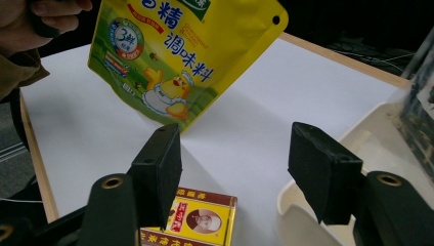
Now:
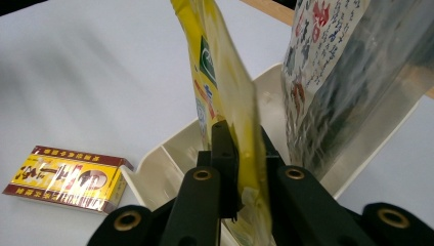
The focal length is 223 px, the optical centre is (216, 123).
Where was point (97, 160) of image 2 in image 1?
[204, 197]
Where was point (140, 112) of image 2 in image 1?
[229, 146]
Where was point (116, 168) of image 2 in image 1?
[229, 208]
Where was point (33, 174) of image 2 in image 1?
hidden
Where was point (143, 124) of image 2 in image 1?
[235, 159]
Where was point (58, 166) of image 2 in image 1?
hidden
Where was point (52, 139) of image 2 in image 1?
hidden
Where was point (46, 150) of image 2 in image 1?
hidden
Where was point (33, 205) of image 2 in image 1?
out of view
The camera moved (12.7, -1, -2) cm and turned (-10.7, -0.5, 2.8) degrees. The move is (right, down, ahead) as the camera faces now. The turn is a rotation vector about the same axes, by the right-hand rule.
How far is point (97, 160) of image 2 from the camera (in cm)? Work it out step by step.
In image 1: (204, 197)
Lens distortion: small
Corrected for the turn = (204, 197) rotated by (10.7, 0.5, -2.8) degrees = (209, 153)
Parallax in x = 209 - 97 = 112 px
Pixels from centre = 209 - 216 = -7 px
Depth = (focal length * move right - pixels from centre * move ahead) / parallax = (223 * 12.7 - (-7) * (-2)) / 112 = (2832.1 - 14) / 112 = 2818.1 / 112 = 25.2 cm
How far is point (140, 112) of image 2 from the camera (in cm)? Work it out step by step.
In image 1: (229, 146)
Lens distortion: small
Corrected for the turn = (229, 146) rotated by (10.7, 0.5, -2.8) degrees = (231, 104)
Parallax in x = 231 - 140 = 91 px
Pixels from centre = 231 - 216 = 15 px
Depth = (focal length * move right - pixels from centre * move ahead) / parallax = (223 * 12.7 - 15 * (-2)) / 91 = (2832.1 - (-30)) / 91 = 2862.1 / 91 = 31.5 cm
